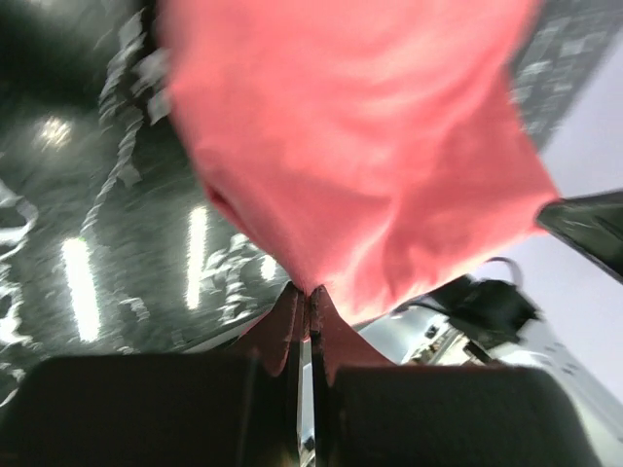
### Tell me how far into the scene the point at (449,110) sits, measured from the camera. (in inches) No need to be exact. Answer in a sentence.
Measured from the camera, the point at (449,110) is 10 in away.

### How far is the point at (449,110) away from the point at (87,328)? (in inches) No need to be exact. Answer in a sentence.
A straight line from the point at (449,110) to the point at (87,328) would be 11 in long.

### Pick the nearer of the point at (63,238) and the point at (87,328). Answer in a sentence.
Of the point at (63,238) and the point at (87,328), the shallower in depth is the point at (63,238).

